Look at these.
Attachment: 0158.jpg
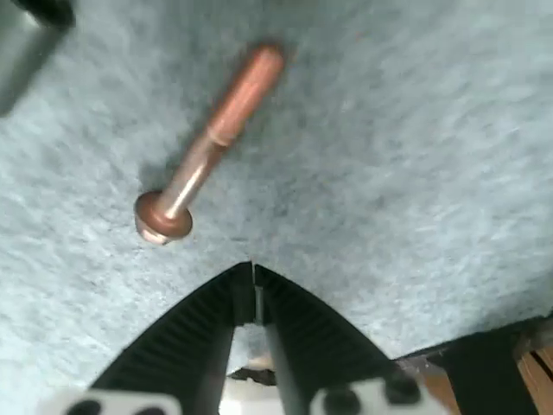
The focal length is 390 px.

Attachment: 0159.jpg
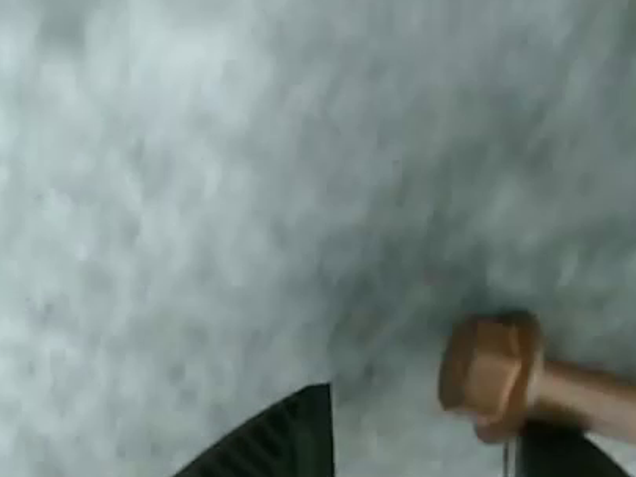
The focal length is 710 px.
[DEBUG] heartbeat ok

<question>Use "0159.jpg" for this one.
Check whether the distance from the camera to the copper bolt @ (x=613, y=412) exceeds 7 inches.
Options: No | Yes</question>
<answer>No</answer>
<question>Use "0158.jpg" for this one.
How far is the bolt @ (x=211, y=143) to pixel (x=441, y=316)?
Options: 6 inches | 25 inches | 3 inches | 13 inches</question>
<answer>6 inches</answer>
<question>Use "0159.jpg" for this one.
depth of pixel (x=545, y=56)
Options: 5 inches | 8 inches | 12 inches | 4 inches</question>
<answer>4 inches</answer>
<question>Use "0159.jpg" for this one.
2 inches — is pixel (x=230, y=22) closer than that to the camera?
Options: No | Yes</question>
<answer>No</answer>
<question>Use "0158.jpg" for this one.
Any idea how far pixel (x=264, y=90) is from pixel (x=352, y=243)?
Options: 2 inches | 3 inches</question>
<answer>3 inches</answer>
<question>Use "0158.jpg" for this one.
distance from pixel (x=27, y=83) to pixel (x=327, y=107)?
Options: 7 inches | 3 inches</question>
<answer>3 inches</answer>
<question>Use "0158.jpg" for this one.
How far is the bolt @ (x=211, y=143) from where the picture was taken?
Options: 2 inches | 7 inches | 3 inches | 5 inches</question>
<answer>5 inches</answer>
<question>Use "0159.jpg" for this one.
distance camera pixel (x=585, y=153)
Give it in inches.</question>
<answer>4 inches</answer>
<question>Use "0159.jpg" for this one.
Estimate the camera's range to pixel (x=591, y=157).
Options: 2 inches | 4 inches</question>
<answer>4 inches</answer>
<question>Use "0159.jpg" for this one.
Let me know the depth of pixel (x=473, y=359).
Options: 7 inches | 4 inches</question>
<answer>4 inches</answer>
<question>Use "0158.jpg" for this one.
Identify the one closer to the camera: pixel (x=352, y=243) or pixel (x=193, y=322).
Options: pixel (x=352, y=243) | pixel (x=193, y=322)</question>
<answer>pixel (x=193, y=322)</answer>
